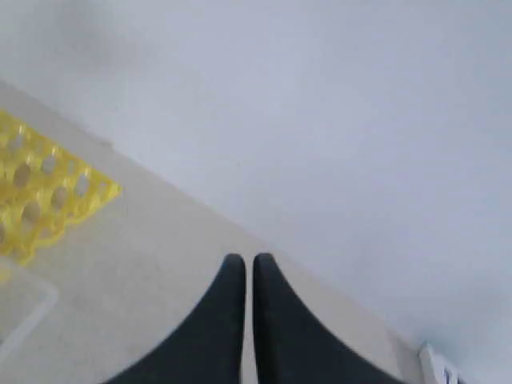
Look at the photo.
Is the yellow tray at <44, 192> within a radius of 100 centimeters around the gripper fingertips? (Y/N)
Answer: Y
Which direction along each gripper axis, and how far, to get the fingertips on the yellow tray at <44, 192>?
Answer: 23.4 centimeters left, 10.4 centimeters down and 31.7 centimeters forward
